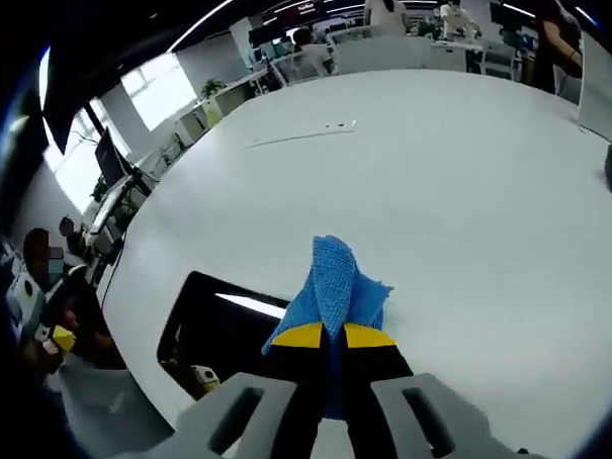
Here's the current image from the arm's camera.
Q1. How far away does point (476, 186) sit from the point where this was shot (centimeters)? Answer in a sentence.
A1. The depth at point (476, 186) is 21.1 centimetres.

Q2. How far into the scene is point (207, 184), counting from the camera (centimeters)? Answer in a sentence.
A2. The camera's distance to point (207, 184) comes out to 44.7 centimetres.

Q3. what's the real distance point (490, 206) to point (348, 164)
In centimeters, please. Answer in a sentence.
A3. In the real scene, point (490, 206) and point (348, 164) are separated by 21.7 centimetres, point to point.

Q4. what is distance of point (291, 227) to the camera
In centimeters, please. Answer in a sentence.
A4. The camera sees point (291, 227) at a depth of 27.3 centimetres.

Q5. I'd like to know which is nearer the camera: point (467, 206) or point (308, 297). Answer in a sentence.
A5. Between point (467, 206) and point (308, 297), the lens is nearest to point (308, 297).

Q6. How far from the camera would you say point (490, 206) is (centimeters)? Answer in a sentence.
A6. The depth of point (490, 206) is 18.7 centimetres.

